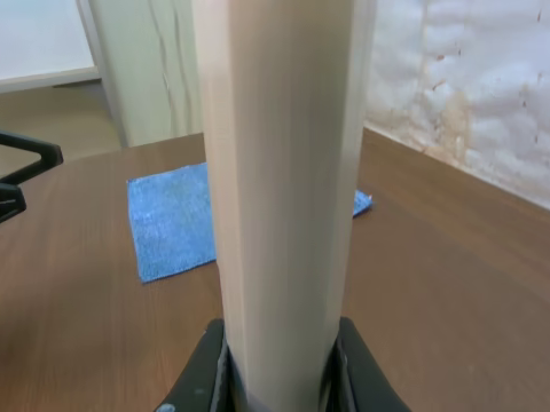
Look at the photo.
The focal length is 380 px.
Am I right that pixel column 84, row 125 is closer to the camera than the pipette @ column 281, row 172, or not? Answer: Nope
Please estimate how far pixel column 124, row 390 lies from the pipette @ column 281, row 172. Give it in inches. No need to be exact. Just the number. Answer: 12
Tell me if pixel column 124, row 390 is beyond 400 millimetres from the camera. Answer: Nope
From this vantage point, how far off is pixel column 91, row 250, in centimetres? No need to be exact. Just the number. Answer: 49
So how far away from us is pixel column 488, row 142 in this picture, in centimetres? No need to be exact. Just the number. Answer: 54
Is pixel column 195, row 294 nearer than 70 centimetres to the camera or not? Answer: Yep
